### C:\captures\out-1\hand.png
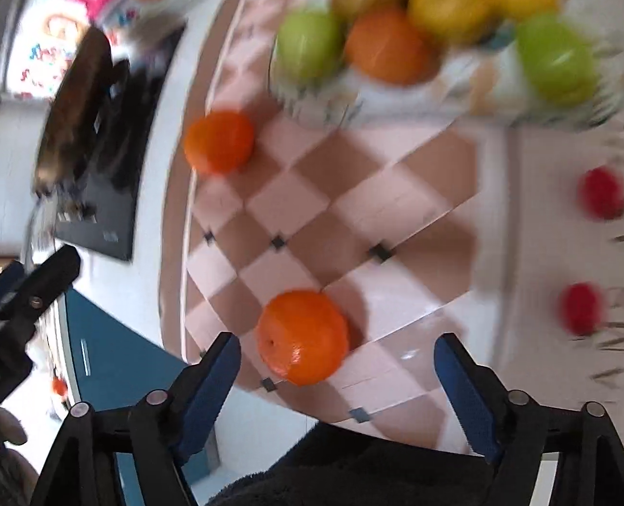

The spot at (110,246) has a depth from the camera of 400 mm.
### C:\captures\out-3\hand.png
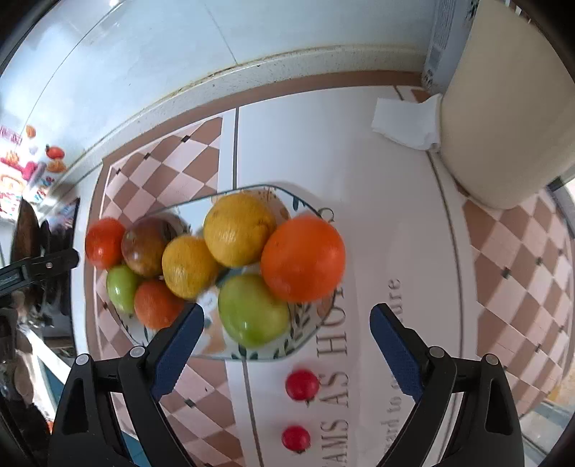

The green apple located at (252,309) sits 152 mm from the camera.
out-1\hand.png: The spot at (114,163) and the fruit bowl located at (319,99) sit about 394 mm from each other.
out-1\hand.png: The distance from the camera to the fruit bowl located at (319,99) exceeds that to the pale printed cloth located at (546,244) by 66 mm.
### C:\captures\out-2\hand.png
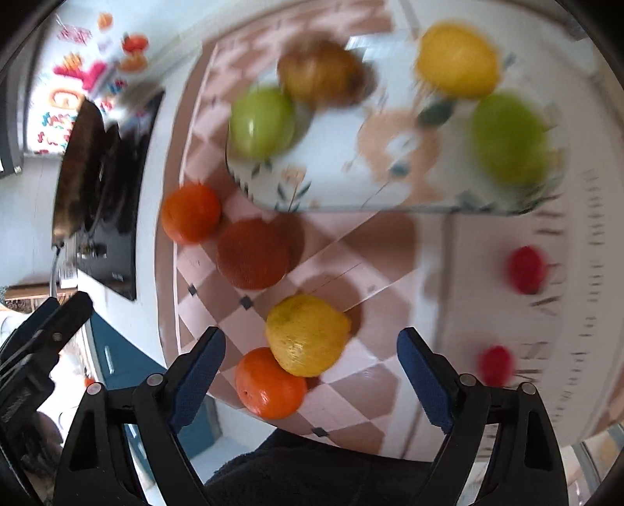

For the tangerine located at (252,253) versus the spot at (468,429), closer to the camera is the spot at (468,429).
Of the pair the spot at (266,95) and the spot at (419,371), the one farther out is the spot at (266,95).
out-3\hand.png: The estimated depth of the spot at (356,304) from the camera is 191 mm.
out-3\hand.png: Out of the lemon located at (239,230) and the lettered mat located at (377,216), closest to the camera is the lemon.
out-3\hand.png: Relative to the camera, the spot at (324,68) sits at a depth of 240 mm.
